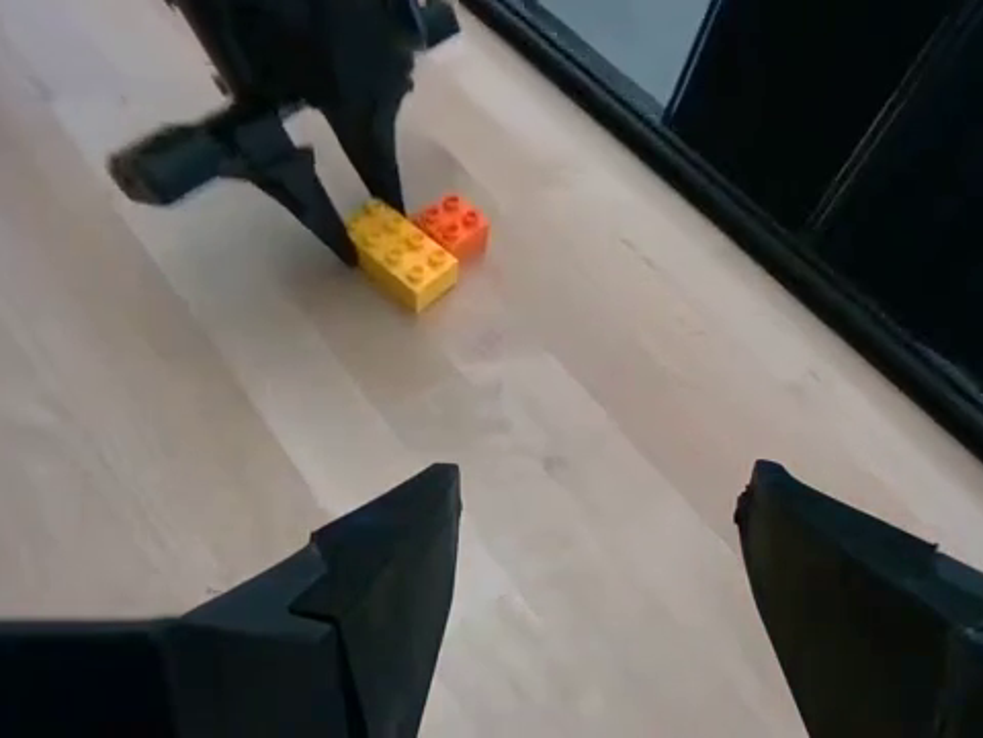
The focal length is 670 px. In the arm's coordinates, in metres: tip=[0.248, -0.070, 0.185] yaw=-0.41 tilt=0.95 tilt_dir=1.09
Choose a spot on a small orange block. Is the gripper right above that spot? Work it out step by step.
Small orange block: at (451, 222)
Going straight down, the gripper lands at: (519, 679)
Offset right in the picture ≈ -0.046 m
Offset up in the picture ≈ 0.231 m
Picture right, in the arm's axes = (cos(yaw), sin(yaw)) = (cos(-0.41), sin(-0.41)) = (0.917, -0.399)
Picture up, in the arm's axes = (-sin(yaw), cos(yaw)) = (0.399, 0.917)
Move = offset right · picture right + offset up · picture up = -0.046 · (0.917, -0.399) + 0.231 · (0.399, 0.917) = (0.050, 0.230) m
New position = tip + move = (0.248, -0.070) + (0.050, 0.230) = (0.298, 0.160) m
Distance to move = √(0.050² + 0.230²) = 0.235 m
Lined up (within 0.02 m)? 0.235 ≥ 0.02, so no
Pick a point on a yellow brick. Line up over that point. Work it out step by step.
Yellow brick: at (406, 263)
Going straight down, the gripper lands at: (519, 679)
Offset right in the picture ≈ -0.067 m
Offset up in the picture ≈ 0.200 m
Picture right, in the arm's axes = (cos(yaw), sin(yaw)) = (cos(-0.41), sin(-0.41)) = (0.917, -0.399)
Picture up, in the arm's axes = (-sin(yaw), cos(yaw)) = (0.399, 0.917)
Move = offset right · picture right + offset up · picture up = -0.067 · (0.917, -0.399) + 0.200 · (0.399, 0.917) = (0.018, 0.210) m
New position = tip + move = (0.248, -0.070) + (0.018, 0.210) = (0.266, 0.140) m
Distance to move = √(0.018² + 0.210²) = 0.211 m
Lined up to begin with (within 0.02 m)? 0.211 ≥ 0.02, so no
